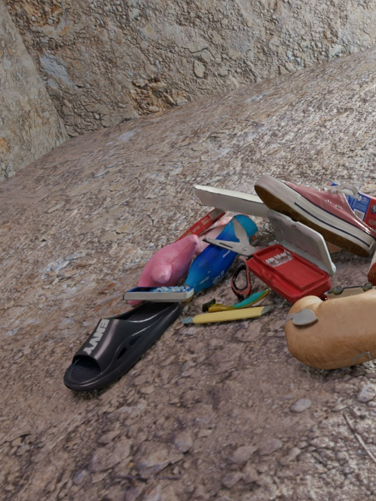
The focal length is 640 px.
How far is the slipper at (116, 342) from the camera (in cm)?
111.9
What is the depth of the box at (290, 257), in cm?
107.1
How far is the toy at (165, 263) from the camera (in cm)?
128.4
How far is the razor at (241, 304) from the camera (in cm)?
111.5
